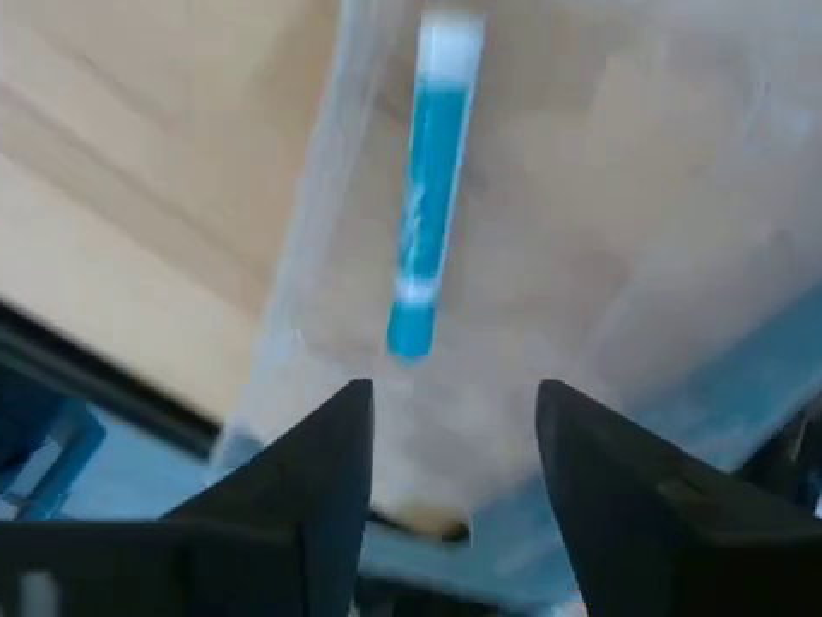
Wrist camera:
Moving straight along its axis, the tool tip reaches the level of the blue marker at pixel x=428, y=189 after 7.8 cm.
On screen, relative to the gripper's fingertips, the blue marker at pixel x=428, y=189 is higher.
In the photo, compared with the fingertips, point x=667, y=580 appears lower.
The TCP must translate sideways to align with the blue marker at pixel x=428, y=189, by 0.5 cm left.
